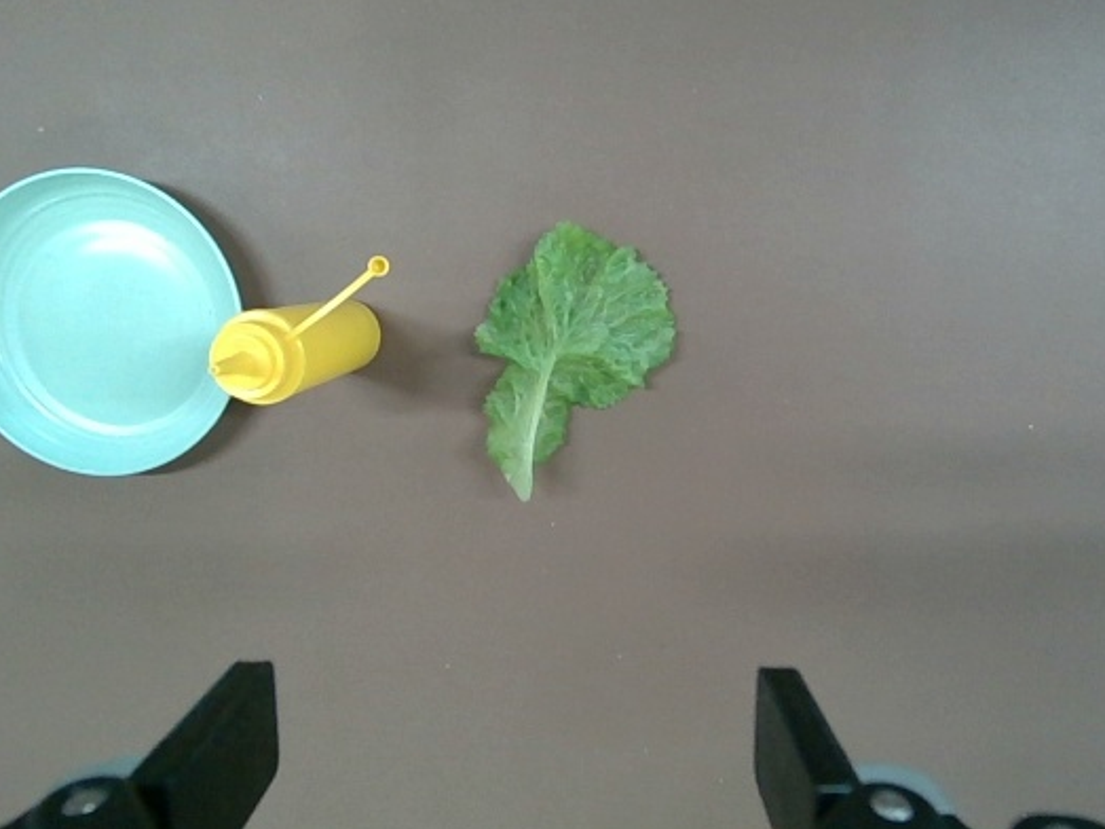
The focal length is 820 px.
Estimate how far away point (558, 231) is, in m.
0.517
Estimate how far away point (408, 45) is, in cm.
51.5
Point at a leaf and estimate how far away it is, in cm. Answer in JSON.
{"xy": [579, 322], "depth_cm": 52.1}
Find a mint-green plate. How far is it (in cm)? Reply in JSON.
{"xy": [91, 295], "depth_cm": 53.9}
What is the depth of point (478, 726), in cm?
58.3
